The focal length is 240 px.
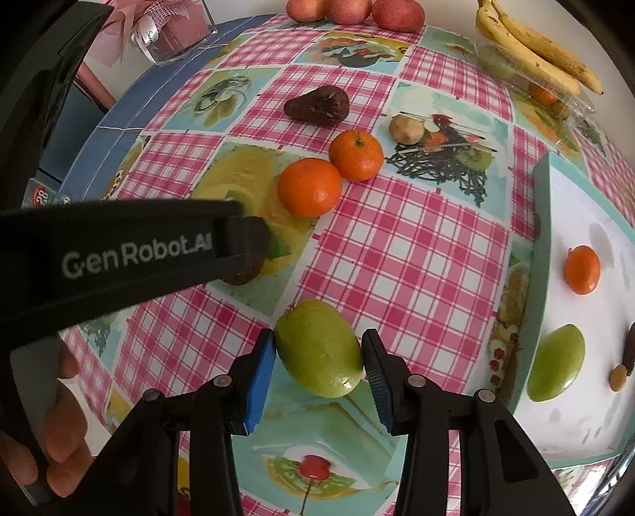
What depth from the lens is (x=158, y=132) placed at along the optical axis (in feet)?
0.708

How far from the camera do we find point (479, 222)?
13.9 centimetres

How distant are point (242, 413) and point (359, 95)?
0.243m

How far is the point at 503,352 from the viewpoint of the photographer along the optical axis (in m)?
0.119

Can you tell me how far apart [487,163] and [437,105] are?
71mm

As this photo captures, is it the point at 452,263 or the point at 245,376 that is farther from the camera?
the point at 452,263

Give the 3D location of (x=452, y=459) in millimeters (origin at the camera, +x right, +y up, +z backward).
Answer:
(91, -125, -107)

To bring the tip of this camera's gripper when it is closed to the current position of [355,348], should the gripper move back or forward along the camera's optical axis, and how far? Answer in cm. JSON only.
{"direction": "back", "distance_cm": 2.2}

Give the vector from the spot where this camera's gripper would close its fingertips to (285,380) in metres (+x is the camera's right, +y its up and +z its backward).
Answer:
(-0.020, -0.028, -0.007)

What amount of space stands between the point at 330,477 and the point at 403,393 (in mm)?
103

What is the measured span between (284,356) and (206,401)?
0.167 feet

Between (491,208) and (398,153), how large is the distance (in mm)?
81

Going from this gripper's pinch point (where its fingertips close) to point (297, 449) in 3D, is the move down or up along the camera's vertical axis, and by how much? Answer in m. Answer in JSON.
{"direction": "down", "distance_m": 0.074}

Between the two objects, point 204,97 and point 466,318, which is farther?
point 204,97

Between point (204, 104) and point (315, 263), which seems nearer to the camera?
point (315, 263)

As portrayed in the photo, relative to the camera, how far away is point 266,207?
6.49 inches

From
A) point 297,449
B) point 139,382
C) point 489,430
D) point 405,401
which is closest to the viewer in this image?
point 489,430

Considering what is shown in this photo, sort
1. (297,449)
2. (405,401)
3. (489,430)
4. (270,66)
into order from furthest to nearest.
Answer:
1. (270,66)
2. (297,449)
3. (405,401)
4. (489,430)

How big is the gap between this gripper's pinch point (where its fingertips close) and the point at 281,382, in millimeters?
38

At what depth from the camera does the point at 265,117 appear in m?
0.189

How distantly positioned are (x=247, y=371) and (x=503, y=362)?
15.4 centimetres

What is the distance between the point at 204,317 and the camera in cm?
15.3

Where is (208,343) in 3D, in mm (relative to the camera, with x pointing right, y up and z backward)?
(-72, -48, -148)

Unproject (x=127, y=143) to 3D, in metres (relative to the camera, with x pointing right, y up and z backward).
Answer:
(-0.266, 0.182, -0.229)

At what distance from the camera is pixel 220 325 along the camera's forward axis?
15.0 centimetres

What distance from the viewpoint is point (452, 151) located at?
0.154 meters

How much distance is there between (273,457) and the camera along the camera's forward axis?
123 millimetres
